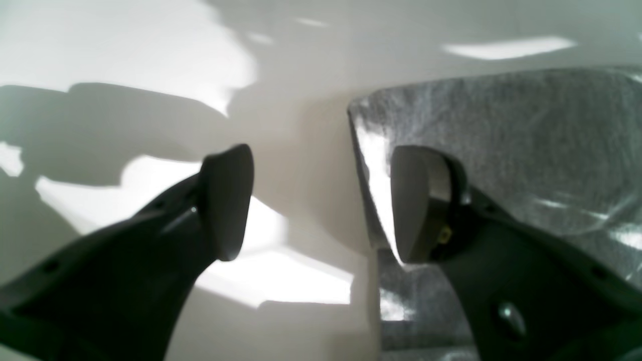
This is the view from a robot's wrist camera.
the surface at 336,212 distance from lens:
0.16 meters.
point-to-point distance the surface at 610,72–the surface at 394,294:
0.16 meters.
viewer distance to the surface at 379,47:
0.16 meters.
